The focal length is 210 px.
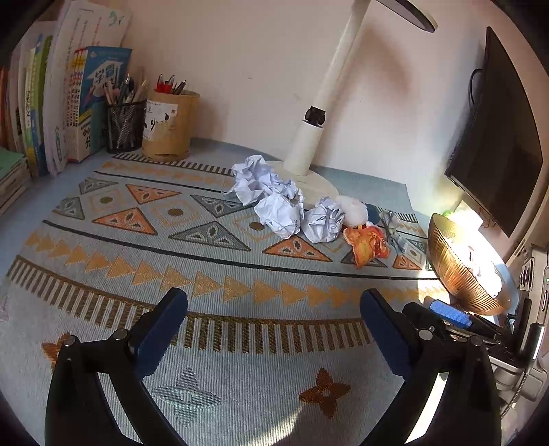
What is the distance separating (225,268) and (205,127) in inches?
12.69

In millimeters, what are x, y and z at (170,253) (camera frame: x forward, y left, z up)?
(181, 95, -22)

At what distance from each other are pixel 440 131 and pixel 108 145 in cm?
78.5

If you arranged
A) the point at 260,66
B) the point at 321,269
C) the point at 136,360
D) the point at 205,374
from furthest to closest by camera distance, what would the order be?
the point at 260,66
the point at 321,269
the point at 205,374
the point at 136,360

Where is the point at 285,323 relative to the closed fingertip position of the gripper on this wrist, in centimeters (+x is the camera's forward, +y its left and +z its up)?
(3.2, -1.1, -4.3)

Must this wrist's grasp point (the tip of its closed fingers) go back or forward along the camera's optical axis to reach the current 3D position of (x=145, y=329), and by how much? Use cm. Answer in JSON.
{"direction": "back", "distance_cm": 6.5}

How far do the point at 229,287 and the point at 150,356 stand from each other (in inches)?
4.49

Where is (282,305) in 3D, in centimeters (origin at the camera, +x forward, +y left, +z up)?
(17.6, -0.9, -6.7)

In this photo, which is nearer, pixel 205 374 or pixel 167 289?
pixel 205 374

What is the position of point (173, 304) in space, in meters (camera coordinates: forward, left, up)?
(0.087, 0.046, -0.035)

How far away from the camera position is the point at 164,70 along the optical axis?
287 millimetres

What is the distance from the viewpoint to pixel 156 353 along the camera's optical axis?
66 mm

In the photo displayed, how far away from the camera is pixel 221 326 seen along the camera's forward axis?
0.471 feet

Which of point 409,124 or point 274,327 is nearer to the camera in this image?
point 274,327

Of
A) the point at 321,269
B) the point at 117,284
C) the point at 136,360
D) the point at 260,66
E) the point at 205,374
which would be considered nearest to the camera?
the point at 136,360

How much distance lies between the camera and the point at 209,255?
196mm

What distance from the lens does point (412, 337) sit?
0.199 ft

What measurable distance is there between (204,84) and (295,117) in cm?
19.7

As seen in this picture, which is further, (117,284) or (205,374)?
(117,284)

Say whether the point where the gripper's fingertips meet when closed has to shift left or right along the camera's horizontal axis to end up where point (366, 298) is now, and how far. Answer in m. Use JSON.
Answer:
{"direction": "right", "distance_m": 0.048}

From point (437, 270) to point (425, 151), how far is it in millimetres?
350

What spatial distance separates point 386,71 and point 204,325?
1.766 feet

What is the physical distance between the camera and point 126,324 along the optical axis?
0.377 feet

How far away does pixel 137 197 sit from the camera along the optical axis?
22.5 centimetres

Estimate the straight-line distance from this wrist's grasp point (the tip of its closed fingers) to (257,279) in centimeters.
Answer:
6.3

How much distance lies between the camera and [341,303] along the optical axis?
0.642 feet

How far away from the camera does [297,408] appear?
106 mm
